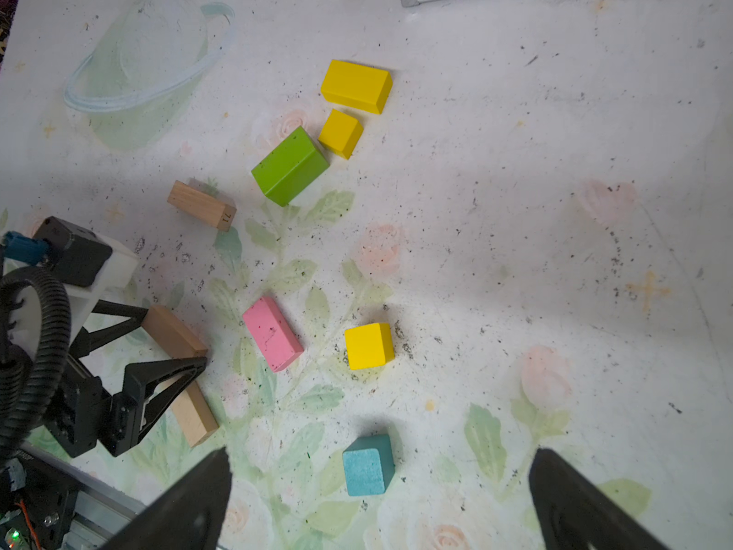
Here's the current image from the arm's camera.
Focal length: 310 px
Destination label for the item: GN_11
Tell me the distance from the camera to the spot at pixel (28, 155). I need it in cm. No need to be exact. Approx. 46 cm.
Give the range difference of the spot at pixel (535, 70) relative to the spot at pixel (724, 433). I need it in cm. No need to be exact. Approx. 7 cm.
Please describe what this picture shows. The picture shows coloured and plain wooden blocks scattered on a pale, worn surface, with a black and white robotic gripper reaching in from the left.
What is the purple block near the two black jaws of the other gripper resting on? There is no purple block there; the blocks beside those jaws are a natural wood colour.
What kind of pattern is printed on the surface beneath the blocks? A faded pattern of leaves and flowers
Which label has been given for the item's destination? GN_11
Guess how far the pink slab near (271, 333) is from the lens. I need it in cm. No need to be exact. Approx. 28 cm.
